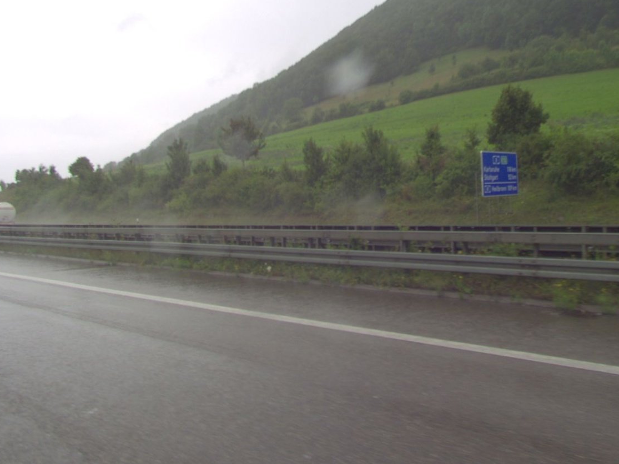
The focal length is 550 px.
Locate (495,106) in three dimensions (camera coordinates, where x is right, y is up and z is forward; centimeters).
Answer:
(1310, 858, 3864)

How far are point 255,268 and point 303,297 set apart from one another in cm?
193

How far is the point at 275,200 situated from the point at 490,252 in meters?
39.0

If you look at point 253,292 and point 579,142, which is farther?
point 579,142

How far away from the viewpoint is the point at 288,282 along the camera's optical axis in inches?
513

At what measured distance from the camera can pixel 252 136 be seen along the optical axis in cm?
6055

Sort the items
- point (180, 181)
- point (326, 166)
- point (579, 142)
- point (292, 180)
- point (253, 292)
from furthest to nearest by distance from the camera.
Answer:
point (180, 181) > point (292, 180) > point (326, 166) > point (579, 142) > point (253, 292)

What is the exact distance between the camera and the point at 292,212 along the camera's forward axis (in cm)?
4511

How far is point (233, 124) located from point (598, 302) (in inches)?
2188

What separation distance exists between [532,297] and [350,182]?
1350 inches

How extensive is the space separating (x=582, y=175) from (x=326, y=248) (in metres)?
23.1

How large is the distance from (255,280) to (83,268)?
32.0ft

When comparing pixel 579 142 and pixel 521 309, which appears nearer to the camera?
pixel 521 309

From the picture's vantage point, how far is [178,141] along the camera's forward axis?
2865 inches

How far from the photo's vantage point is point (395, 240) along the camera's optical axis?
445 inches

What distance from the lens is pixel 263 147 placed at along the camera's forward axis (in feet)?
201

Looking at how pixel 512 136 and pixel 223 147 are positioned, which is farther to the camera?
pixel 223 147

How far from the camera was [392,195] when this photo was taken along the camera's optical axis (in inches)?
1619

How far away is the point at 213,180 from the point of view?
61.0 meters

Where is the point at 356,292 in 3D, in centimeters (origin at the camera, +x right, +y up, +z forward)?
(100, -123, 1174)

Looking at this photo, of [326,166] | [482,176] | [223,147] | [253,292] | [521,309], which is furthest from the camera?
[223,147]

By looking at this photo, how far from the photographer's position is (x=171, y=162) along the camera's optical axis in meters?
73.5

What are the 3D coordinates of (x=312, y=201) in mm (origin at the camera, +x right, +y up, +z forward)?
(241, 2430, 44575)
